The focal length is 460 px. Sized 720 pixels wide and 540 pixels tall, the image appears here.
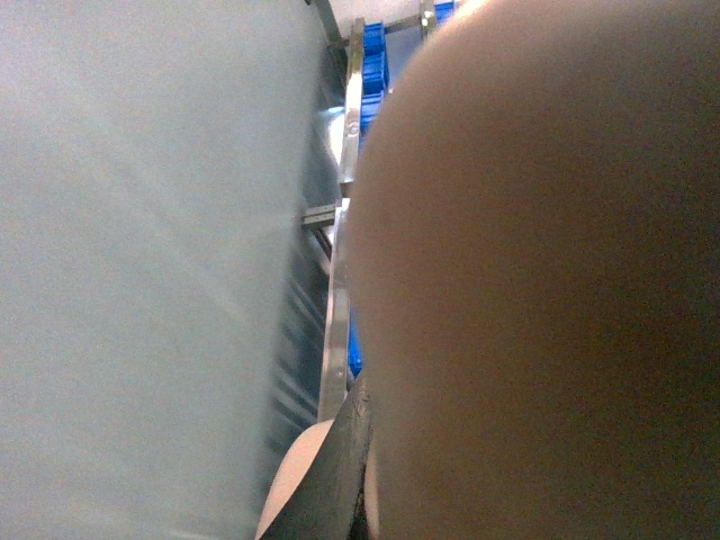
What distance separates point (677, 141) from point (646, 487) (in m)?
0.036

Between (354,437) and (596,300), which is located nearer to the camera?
(596,300)

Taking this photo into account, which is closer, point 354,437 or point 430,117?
point 430,117

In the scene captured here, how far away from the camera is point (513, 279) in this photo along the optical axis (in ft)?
0.154

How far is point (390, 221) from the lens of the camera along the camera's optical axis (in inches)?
2.20

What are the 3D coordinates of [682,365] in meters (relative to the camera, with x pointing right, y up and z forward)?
(0.031, -0.008, 0.045)

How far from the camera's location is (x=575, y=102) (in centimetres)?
4.6

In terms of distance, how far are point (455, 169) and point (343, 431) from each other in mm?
51

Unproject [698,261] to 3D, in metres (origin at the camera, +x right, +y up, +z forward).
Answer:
(0.031, 0.002, 0.043)

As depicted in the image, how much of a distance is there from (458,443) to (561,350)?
0.67 inches

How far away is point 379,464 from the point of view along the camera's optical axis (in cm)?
6.7

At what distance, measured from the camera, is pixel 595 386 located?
0.046 meters

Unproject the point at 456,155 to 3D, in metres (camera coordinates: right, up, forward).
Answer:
(0.009, 0.014, 0.050)

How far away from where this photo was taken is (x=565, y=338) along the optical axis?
4.5cm

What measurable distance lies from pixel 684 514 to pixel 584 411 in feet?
0.051

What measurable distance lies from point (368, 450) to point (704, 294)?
0.170 ft

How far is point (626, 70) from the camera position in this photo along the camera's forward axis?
0.045 meters

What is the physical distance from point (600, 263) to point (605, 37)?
2.3 centimetres

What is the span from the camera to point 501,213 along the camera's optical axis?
47mm

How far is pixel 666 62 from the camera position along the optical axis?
4.5cm
